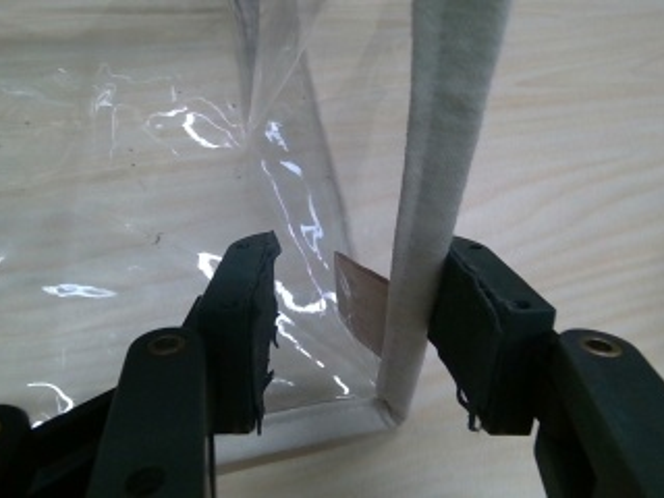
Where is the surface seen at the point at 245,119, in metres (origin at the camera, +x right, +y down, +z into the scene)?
(-0.039, -0.058, 0.200)

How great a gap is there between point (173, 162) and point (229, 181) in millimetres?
25

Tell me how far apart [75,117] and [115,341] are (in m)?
0.105

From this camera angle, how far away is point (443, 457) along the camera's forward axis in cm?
14.0

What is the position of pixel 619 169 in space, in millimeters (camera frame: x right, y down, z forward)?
(134, -37, 214)

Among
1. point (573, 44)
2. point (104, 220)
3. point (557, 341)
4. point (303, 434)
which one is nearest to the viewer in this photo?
point (557, 341)

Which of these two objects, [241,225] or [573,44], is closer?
[241,225]

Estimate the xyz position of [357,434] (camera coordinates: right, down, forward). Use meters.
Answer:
(0.008, 0.058, 0.140)

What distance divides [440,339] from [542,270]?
0.343ft

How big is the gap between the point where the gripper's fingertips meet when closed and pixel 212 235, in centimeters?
7.5

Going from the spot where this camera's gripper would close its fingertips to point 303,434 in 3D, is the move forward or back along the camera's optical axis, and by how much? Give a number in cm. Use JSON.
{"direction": "forward", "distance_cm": 2.4}

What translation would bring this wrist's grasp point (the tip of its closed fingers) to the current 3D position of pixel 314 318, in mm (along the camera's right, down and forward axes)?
(-11, 16, 42)

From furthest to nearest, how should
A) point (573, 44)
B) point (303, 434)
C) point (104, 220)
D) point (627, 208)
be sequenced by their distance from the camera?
point (573, 44) → point (627, 208) → point (104, 220) → point (303, 434)

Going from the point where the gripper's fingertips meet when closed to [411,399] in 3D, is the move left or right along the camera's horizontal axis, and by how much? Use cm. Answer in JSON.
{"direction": "right", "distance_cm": 2.0}

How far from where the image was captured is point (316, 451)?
136 mm

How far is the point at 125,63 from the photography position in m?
0.208

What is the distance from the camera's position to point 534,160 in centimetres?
21.0

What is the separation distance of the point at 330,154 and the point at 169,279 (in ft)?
0.282

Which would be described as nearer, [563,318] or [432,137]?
[432,137]

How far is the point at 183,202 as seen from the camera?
0.173m

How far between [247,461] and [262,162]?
0.114m

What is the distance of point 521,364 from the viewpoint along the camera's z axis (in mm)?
76

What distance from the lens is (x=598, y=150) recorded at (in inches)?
8.62

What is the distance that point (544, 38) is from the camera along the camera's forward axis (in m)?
0.260

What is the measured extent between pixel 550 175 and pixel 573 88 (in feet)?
0.222

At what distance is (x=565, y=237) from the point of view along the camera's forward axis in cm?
19.0

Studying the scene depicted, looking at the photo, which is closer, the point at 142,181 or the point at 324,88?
the point at 142,181
